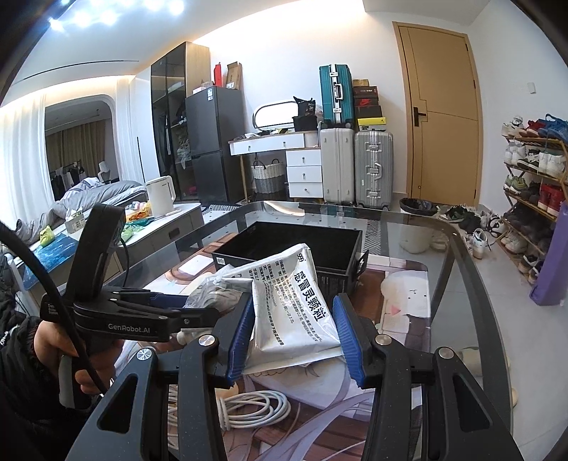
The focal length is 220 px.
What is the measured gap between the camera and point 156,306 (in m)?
0.206

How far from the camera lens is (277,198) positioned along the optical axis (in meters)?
2.271

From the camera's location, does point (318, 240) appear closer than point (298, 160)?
Yes

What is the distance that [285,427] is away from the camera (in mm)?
137

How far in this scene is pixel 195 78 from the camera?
192.1cm

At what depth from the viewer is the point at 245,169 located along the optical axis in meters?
2.406

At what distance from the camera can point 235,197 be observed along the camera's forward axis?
247.3cm

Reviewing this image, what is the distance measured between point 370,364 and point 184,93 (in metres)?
3.126

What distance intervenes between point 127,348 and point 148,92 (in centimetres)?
365.0

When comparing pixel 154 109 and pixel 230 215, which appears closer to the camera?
pixel 230 215

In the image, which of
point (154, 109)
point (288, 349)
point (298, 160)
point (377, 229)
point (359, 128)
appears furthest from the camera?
point (154, 109)

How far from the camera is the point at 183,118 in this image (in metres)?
2.178

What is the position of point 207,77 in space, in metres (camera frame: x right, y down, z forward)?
(-1.151, -2.205, 2.055)

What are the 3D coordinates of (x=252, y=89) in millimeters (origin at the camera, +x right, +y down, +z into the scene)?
(-518, -1922, 2137)

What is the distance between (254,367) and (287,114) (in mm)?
2536

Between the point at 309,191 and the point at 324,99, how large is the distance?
3.021 ft

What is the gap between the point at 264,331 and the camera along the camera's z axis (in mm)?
106

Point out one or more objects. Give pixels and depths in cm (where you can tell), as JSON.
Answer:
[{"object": "shoe rack", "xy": [533, 184]}, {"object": "coiled white cable", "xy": [256, 404]}, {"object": "glass table", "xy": [444, 255]}, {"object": "white printed medicine pouch", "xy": [295, 305], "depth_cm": 11.9}]
